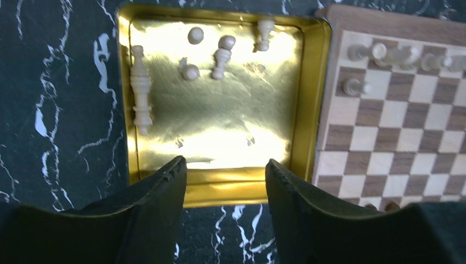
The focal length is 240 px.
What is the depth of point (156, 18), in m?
0.212
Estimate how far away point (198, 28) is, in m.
0.217
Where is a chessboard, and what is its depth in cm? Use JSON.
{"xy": [390, 157], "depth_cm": 27.4}
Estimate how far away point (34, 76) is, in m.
0.212
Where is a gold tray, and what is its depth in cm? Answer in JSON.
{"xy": [238, 121], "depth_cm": 25.3}
